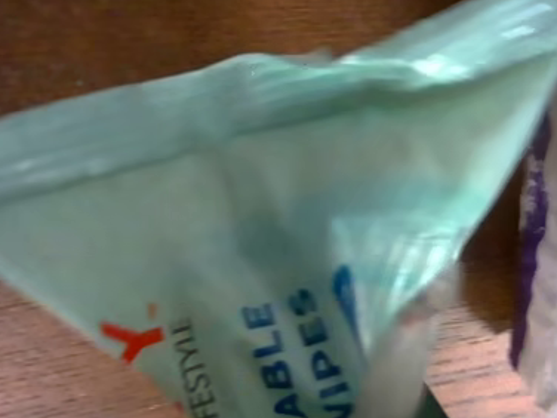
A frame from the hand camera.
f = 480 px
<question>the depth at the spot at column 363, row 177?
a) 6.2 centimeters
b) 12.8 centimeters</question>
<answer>b)</answer>
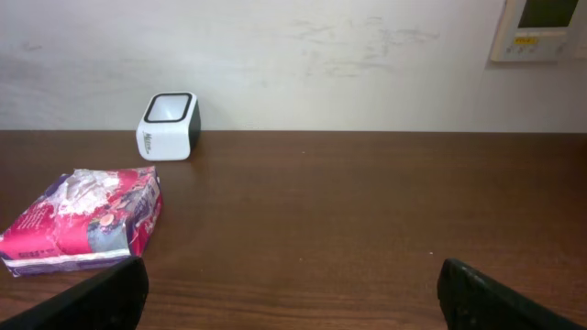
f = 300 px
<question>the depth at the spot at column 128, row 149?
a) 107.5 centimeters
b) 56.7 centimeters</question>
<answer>b)</answer>
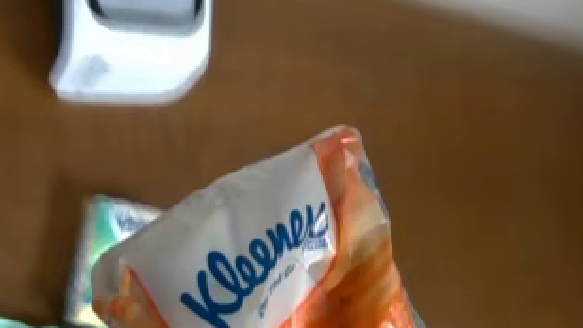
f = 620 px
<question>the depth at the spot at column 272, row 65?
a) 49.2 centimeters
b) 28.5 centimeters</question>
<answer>a)</answer>
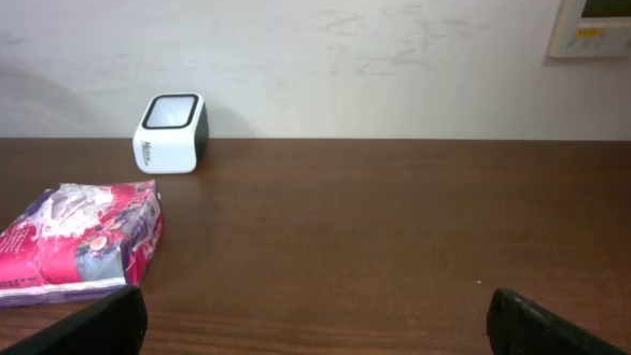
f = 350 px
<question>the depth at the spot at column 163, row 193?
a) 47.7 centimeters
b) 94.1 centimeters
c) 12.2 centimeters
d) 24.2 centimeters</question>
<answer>a)</answer>
